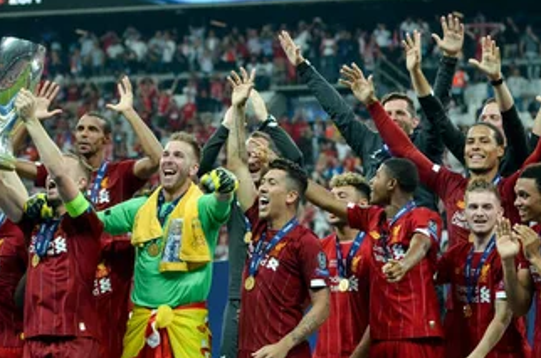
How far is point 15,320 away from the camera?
25.8ft

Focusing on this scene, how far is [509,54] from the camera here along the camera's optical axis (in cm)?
2734

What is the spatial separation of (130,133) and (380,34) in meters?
5.51

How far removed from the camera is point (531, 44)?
27.1 metres

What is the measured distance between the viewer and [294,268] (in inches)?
284

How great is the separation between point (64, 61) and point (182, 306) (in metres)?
24.2

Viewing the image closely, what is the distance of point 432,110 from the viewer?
8.15 meters

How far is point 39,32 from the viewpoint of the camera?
32.3m

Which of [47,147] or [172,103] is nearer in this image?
[47,147]

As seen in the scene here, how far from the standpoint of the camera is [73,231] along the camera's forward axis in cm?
738

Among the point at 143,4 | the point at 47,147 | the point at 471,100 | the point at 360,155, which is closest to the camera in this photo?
the point at 47,147

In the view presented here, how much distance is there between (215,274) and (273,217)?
3.70 metres

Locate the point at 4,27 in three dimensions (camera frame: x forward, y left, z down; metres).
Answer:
(32.50, 6.06, -3.44)

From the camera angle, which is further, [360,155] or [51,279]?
[360,155]

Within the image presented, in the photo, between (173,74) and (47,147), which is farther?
(173,74)

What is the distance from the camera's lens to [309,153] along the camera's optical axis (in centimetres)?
2496

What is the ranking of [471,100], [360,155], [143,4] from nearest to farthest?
1. [360,155]
2. [471,100]
3. [143,4]

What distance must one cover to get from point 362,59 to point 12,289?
20.7 m

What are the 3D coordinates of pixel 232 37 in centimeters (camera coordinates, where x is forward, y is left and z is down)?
(2998, 79, -294)

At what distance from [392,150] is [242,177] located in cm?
92

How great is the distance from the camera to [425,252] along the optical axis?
7490 mm

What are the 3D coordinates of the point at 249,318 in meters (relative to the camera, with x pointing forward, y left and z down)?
(7.22, 0.11, 0.70)

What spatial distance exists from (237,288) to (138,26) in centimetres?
2384
